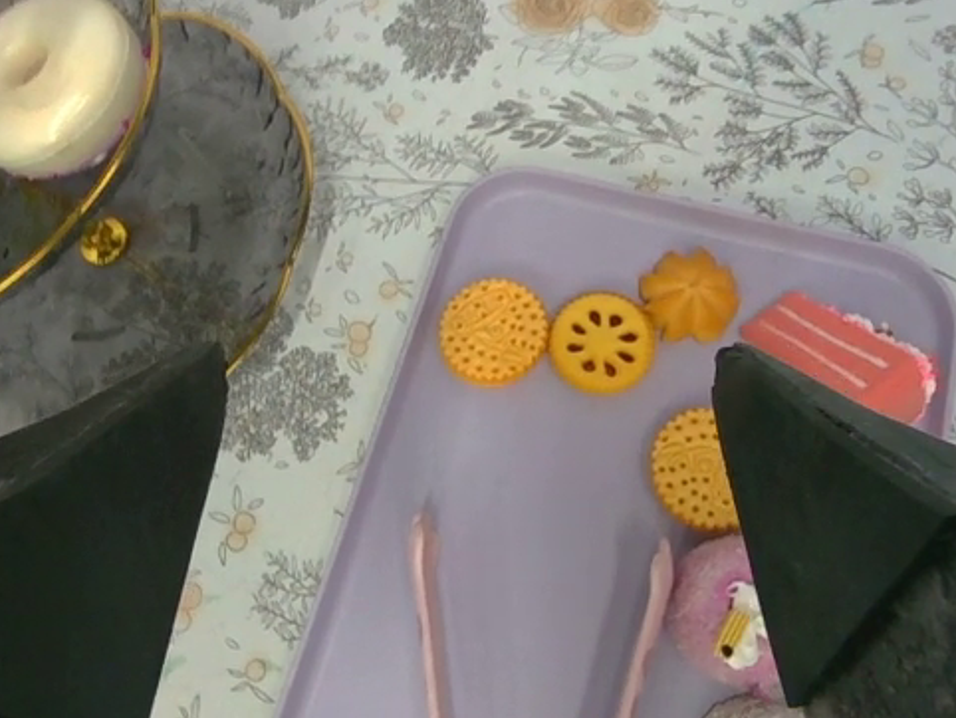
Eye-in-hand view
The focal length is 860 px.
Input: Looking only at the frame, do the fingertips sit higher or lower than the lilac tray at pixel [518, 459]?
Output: higher
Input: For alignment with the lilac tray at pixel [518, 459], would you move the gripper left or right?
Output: right
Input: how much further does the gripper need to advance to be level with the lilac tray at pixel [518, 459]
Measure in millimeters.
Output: 85
